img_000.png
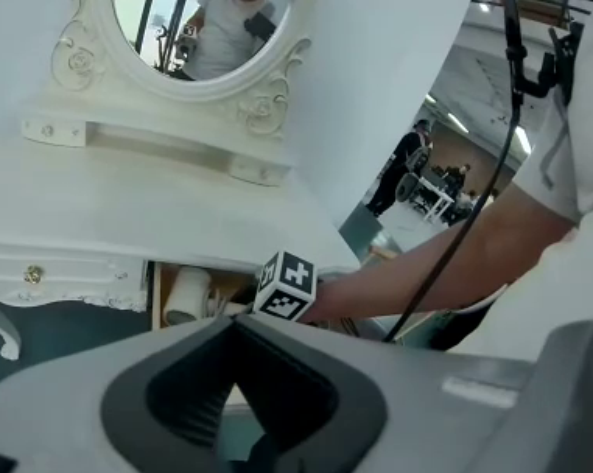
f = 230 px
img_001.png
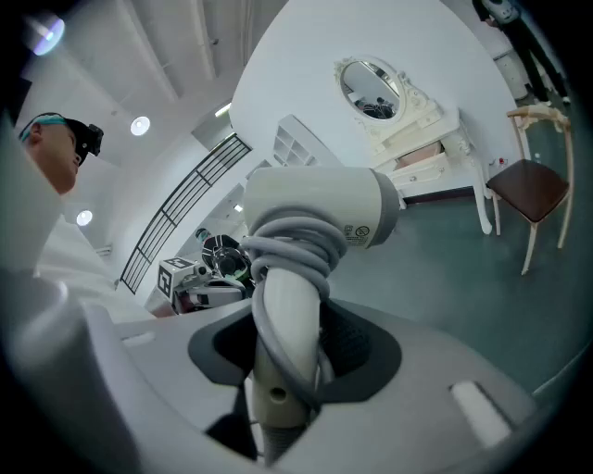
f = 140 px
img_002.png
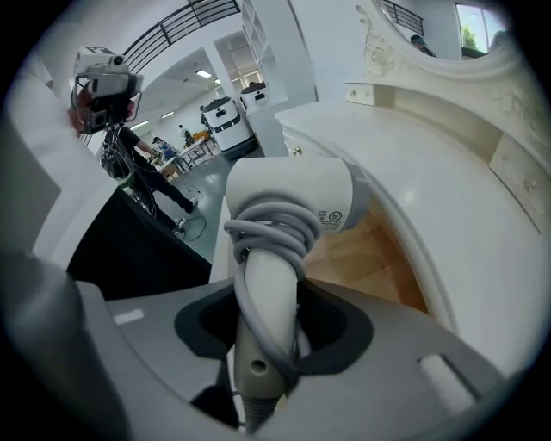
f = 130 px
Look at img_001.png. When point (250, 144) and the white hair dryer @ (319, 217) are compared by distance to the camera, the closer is the white hair dryer @ (319, 217).
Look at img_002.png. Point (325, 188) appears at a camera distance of ninety-seven millimetres.
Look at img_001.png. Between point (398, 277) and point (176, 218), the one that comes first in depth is point (398, 277).
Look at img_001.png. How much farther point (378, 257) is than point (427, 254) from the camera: four hundred sixty millimetres.
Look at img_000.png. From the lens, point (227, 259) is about four hundred seventeen millimetres away.
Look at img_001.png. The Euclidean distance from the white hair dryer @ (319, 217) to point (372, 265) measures one thousand five hundred thirty millimetres.
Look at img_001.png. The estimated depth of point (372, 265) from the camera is one thousand three hundred sixty-eight millimetres.
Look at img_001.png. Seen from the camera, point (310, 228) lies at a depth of ninety-seven millimetres.
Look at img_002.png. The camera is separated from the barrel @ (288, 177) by ninety-eight millimetres.
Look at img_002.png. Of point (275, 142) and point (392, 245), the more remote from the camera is point (275, 142).
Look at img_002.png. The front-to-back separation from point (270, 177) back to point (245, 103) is one thousand six hundred eighty-nine millimetres.
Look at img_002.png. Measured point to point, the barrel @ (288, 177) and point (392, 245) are two hundred forty-three millimetres apart.
